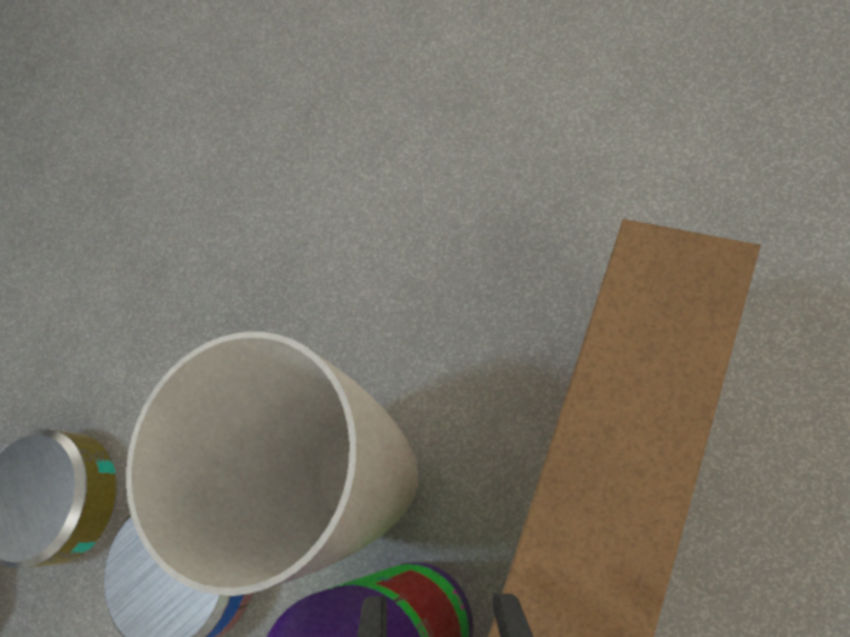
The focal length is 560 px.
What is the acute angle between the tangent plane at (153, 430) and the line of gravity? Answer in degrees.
1
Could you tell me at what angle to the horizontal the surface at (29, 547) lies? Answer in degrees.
0
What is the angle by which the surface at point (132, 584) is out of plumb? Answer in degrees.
90
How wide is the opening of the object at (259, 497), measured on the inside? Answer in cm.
8.6
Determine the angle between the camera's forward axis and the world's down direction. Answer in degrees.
23
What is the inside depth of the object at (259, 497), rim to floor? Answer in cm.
14.0
